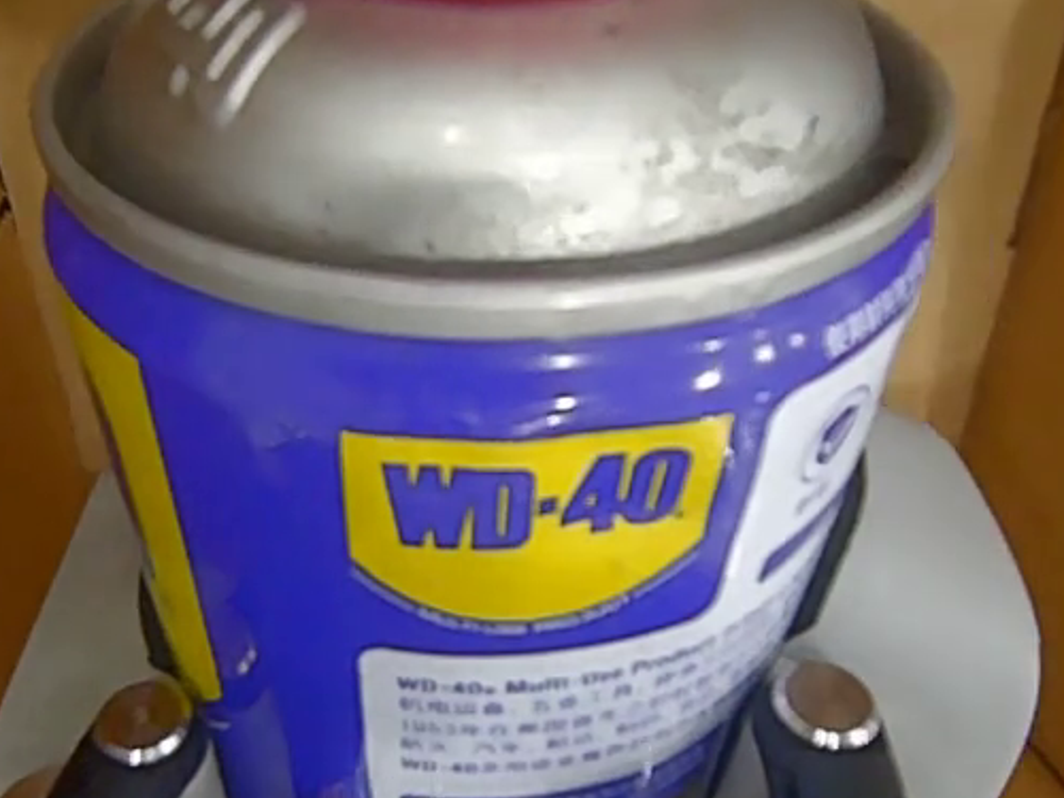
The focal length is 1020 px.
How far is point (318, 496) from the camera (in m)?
0.064
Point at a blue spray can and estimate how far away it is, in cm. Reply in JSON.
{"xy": [479, 407], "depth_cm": 5.8}
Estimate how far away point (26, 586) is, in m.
0.167
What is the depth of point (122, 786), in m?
0.085
